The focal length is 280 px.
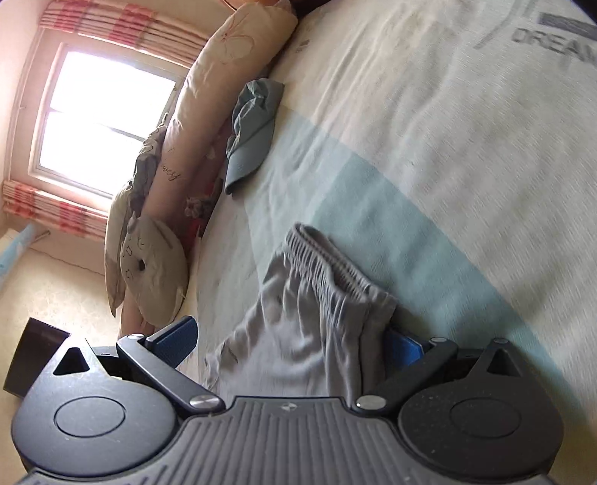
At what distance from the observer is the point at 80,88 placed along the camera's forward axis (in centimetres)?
174.9

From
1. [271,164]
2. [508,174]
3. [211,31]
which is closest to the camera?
[508,174]

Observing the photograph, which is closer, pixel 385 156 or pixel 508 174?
pixel 508 174

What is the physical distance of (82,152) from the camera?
2.114m

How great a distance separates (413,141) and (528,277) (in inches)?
4.58

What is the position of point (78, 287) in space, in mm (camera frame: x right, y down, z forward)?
(-2171, 418, 2129)

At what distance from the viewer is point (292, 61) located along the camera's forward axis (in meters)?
0.539

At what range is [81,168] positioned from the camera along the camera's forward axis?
2.195 meters

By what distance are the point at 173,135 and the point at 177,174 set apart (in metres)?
0.125

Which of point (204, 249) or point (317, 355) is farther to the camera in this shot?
point (204, 249)

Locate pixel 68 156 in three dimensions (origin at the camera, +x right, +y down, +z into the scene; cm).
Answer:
(-233.2, -92.3, 206.6)

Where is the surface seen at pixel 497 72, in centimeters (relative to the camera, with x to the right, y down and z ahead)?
(11.1, -9.6, 10.6)

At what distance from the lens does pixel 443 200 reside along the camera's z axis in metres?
0.130

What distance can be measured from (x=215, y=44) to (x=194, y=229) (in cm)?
58.4

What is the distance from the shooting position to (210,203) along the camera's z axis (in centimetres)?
70.6

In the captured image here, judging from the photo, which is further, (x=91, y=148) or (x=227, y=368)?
(x=91, y=148)

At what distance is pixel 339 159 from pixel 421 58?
0.383ft

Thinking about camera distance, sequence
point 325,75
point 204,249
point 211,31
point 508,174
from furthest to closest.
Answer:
point 211,31 → point 204,249 → point 325,75 → point 508,174

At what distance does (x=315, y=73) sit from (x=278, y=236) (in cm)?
27.7

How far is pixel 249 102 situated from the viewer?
19.78 inches

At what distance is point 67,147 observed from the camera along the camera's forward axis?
201.5 centimetres

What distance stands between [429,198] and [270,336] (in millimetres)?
172

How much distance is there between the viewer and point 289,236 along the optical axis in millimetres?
215
